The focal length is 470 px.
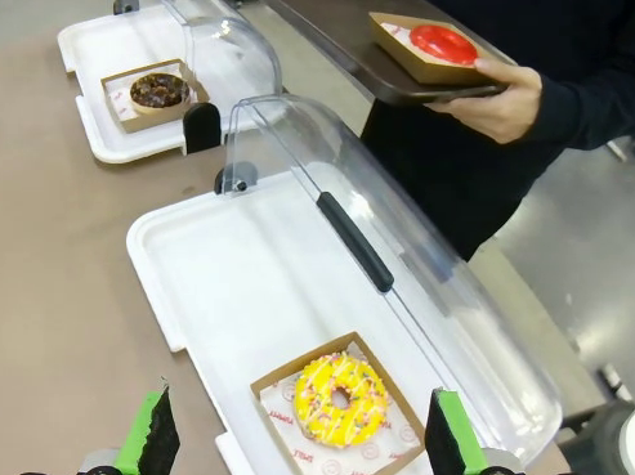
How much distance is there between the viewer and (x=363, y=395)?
43.5cm

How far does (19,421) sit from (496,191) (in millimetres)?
688

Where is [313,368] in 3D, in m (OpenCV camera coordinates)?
(-0.003, 0.129, 0.446)

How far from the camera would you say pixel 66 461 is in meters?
0.370

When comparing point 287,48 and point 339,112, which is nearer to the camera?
point 339,112

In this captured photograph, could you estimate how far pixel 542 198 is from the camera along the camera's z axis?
2.198 m

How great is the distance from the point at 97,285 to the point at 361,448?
344mm

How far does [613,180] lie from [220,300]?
2.802m

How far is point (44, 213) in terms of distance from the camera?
54.2 cm

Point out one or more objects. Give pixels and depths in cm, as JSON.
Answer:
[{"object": "yellow donut", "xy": [341, 399], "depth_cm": 43.5}]

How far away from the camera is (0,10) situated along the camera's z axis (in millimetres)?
2383

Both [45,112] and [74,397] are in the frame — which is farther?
[45,112]

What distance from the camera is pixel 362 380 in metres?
0.445

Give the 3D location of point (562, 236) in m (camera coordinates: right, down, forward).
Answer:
(1.192, -0.024, 2.062)

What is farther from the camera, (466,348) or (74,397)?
(466,348)

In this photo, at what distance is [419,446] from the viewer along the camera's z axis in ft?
1.411

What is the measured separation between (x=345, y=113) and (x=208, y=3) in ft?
5.578

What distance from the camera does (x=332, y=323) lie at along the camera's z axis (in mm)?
511
